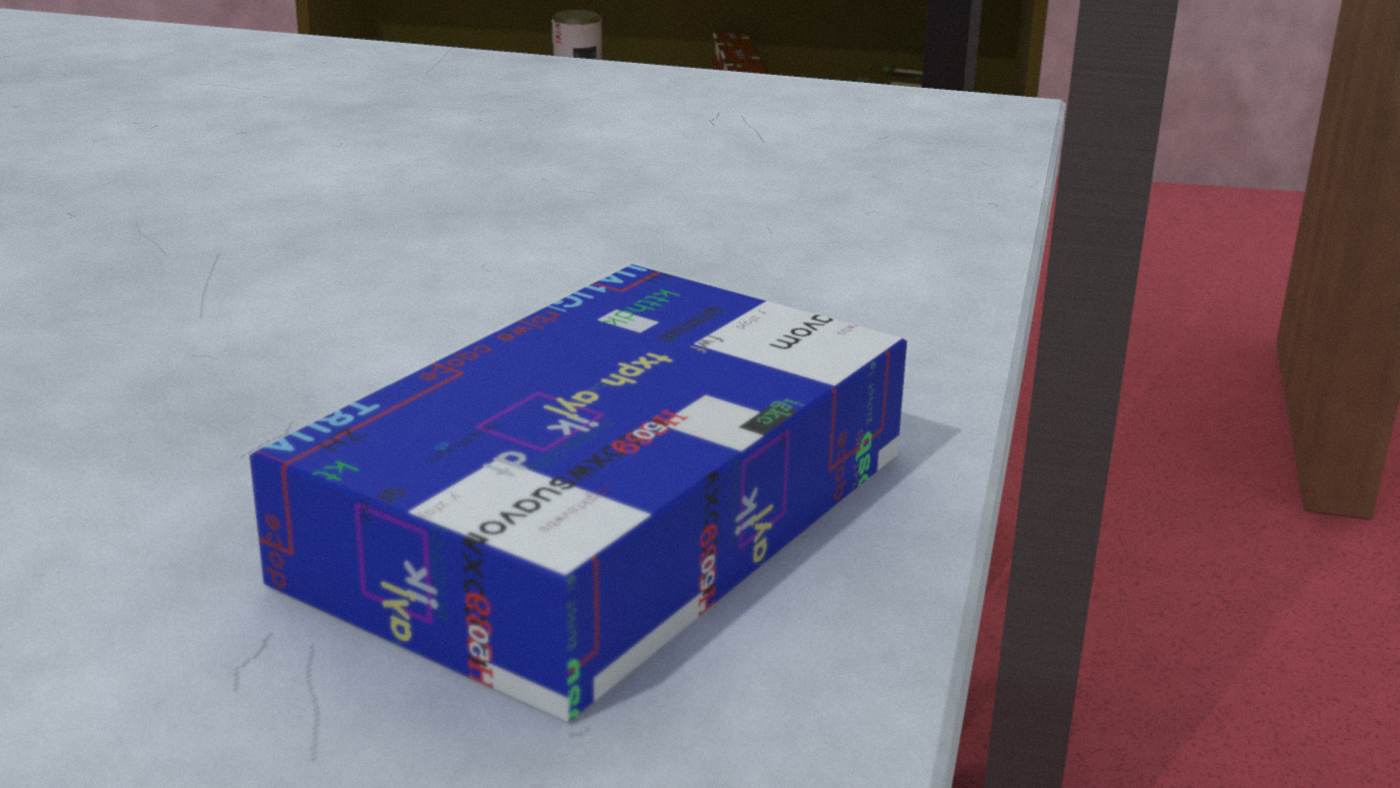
- From the camera, how far is pixel (383,373)? Reply in plain English.
- In camera coordinates, pixel (383,373) has a depth of 38.8 centimetres.
- From this vantage point, how far off is pixel (554,442)? Reply in plain English.
- Pixel (554,442) is at a depth of 29.7 centimetres.
- Camera distance of the box at (578,479)? Reply in plain English.
- In camera coordinates, the box at (578,479) has a depth of 28.5 centimetres.
- Of pixel (701,42) and pixel (414,610), which lies nearer to the camera? Reply in plain English.
- When pixel (701,42) and pixel (414,610) are compared by distance to the camera, the closer is pixel (414,610).
- Taking 20 centimetres as the threshold, is pixel (517,579) beyond it from the camera? (Y/N)
- Y
